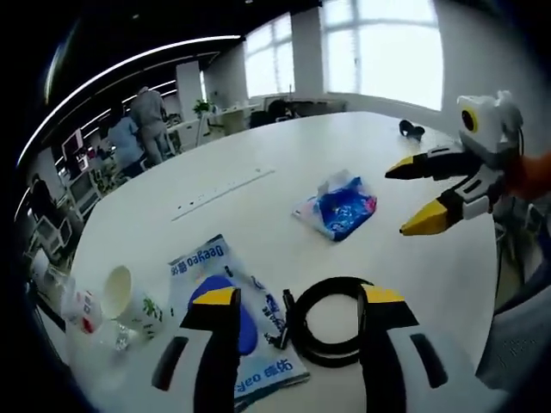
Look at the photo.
Checking: how far is pixel <395, 83> from pixel <172, 138> in metres? No need to be exact. Answer: Roughly 3.2 metres.
Checking: how far is pixel <157, 229> from pixel <221, 154> in metres? No need to be exact. Answer: Roughly 0.4 metres.
Checking: how far is pixel <163, 126> from pixel <223, 186> in metres? No need to be exact. Answer: Roughly 2.4 metres.
Checking: how far is pixel <163, 126> from my camera right now in metres? No need to be exact. Answer: Around 1.8 metres.
From where the camera is, is pixel <223, 186> the more distant one compared to pixel <171, 105>? Answer: No.
Give me the depth of pixel <172, 138>. Measure in metres. No need to be exact. Answer: That's 2.2 metres.
